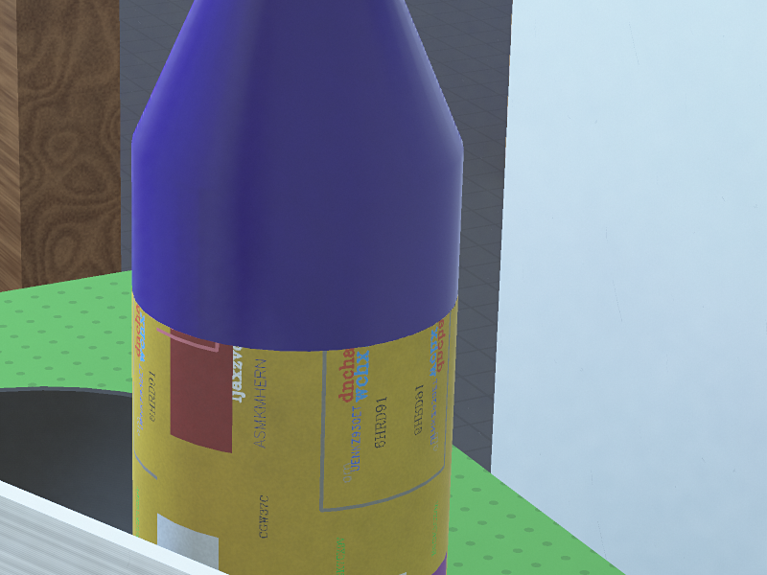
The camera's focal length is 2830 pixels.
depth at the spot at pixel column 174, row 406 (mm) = 643
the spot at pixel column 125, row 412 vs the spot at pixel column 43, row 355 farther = spot at pixel column 43, row 355
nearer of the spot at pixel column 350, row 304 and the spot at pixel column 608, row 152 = spot at pixel column 350, row 304
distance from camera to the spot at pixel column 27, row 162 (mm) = 1983
